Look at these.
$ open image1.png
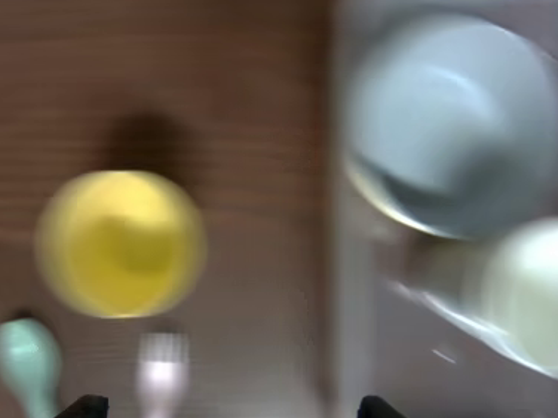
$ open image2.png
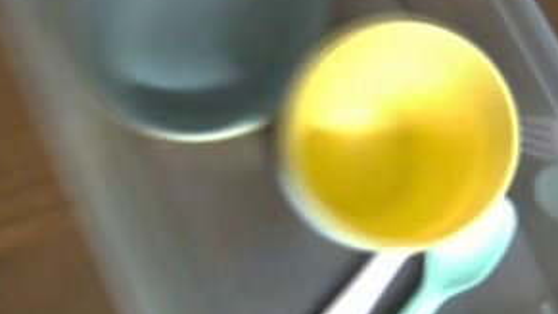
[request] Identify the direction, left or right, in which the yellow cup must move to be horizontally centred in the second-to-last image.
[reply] Right.
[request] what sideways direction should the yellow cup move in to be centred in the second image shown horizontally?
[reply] Left.
